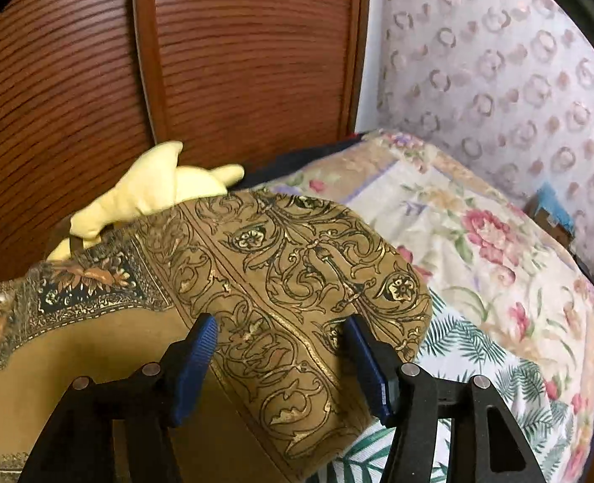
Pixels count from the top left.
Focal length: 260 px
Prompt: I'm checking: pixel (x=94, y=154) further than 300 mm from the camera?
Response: yes

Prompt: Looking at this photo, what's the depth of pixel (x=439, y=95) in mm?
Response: 1268 mm

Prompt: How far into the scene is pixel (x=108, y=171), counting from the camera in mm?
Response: 434 mm

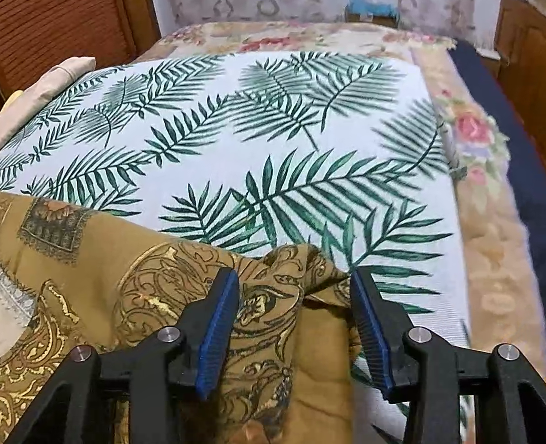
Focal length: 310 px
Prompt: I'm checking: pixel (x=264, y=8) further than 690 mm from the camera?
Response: yes

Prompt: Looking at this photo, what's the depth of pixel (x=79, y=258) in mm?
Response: 166 mm

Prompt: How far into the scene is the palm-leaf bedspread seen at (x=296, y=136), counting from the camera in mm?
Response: 264 mm

